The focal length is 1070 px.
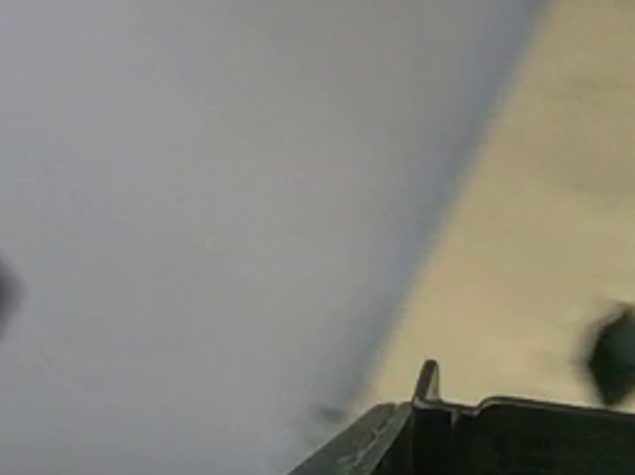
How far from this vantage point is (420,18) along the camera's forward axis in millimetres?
762

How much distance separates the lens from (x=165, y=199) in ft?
2.425

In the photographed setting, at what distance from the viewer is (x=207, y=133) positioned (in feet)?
2.407

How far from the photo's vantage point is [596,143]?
660 millimetres

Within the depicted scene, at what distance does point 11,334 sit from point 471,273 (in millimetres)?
288

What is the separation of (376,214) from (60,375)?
23.3 centimetres

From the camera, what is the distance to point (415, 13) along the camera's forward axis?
758mm

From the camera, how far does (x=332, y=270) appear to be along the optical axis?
800 millimetres

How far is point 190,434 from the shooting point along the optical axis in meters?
0.803

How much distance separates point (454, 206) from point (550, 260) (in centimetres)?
12.3

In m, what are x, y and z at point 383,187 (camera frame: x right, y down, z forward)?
(0.050, -0.036, 0.794)

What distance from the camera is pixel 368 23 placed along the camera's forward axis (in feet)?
2.455

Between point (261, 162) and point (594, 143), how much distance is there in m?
0.227

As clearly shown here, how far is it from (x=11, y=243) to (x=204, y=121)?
0.135m

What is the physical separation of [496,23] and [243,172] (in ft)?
0.695

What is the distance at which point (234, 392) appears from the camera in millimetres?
805

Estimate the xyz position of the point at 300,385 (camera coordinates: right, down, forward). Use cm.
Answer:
(-0.9, 11.0, 82.3)

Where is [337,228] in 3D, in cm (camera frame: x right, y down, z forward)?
(1.7, -0.6, 79.2)
